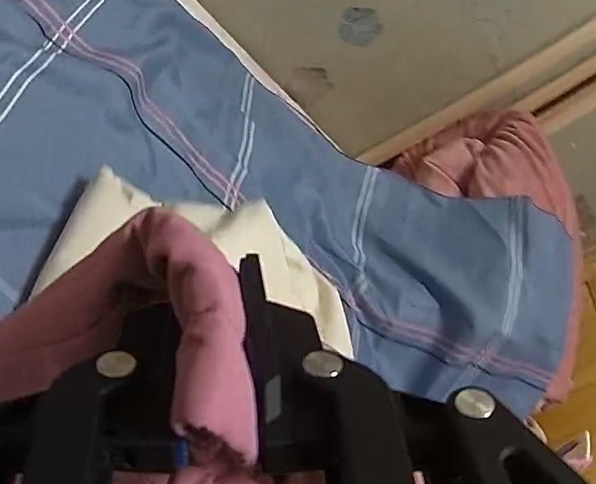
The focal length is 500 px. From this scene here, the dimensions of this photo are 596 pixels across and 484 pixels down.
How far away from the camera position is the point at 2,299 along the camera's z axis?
11.25 inches

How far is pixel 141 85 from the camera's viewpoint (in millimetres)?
497

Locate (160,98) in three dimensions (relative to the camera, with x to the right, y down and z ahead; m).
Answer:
(-0.155, -0.161, 0.524)

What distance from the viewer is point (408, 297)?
0.821 metres

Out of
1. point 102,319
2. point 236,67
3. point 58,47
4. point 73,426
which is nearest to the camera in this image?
point 73,426

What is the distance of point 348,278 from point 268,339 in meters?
0.712

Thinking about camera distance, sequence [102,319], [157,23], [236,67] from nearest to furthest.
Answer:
1. [102,319]
2. [157,23]
3. [236,67]

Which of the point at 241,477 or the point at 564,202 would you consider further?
the point at 564,202

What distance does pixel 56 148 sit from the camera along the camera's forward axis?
37.1cm

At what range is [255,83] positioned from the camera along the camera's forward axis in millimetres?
778

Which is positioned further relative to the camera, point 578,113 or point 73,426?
point 578,113

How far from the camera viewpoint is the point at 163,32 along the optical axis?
0.587 m

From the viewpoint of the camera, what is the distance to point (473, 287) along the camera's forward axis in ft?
2.654

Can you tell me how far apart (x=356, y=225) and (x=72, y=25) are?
0.581 metres

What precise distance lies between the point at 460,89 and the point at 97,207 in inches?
35.40

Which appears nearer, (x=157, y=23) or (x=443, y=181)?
(x=157, y=23)

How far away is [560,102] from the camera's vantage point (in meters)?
1.088

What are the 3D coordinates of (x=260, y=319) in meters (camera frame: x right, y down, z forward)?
(-0.007, 0.015, 0.097)

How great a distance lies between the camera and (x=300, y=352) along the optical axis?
0.296 feet

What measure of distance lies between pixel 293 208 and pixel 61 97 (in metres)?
0.406

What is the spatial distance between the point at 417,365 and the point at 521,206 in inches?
13.39

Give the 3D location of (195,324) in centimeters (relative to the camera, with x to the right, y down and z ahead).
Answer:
(-1.8, 1.5, 8.7)

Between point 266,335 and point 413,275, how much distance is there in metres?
0.775
